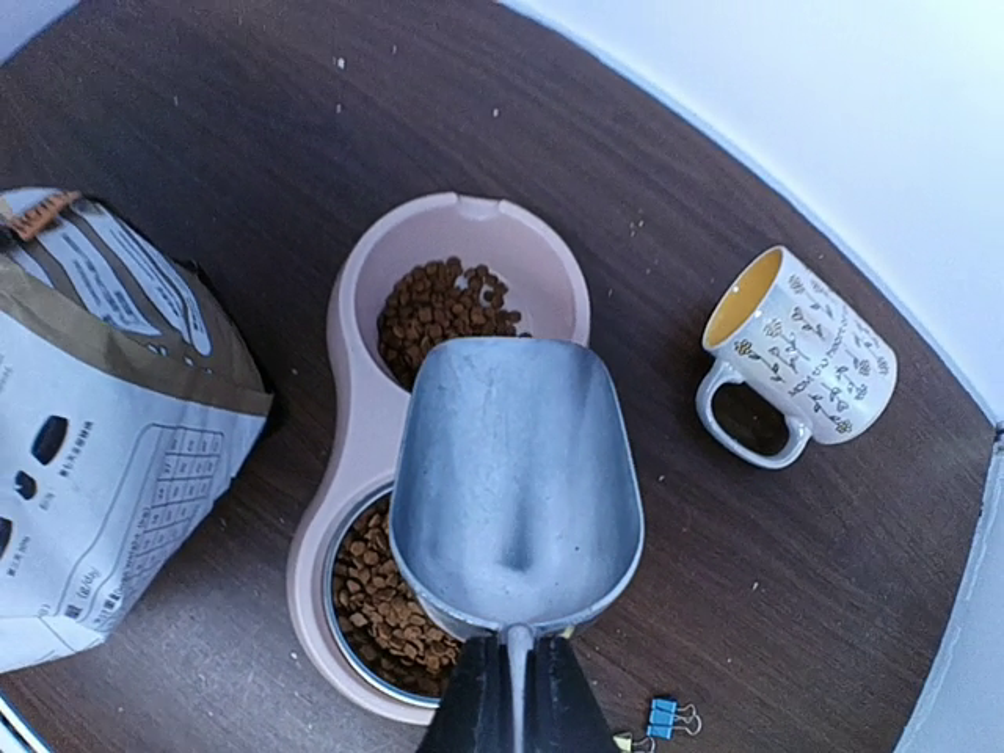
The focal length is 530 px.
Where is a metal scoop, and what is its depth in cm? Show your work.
Location: (518, 529)
Edges: (392, 545), (640, 545)
Size in the image = 640 − 392 = 248 px
Physical size ≈ 5.3 cm
Depth = focal length × physical size / size in the image = 530 × 5.3 / 248 = 11.3 cm
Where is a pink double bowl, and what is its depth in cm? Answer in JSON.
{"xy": [482, 231], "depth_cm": 31.6}
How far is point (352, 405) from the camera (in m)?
0.253
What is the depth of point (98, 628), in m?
0.141
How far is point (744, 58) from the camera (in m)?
0.373
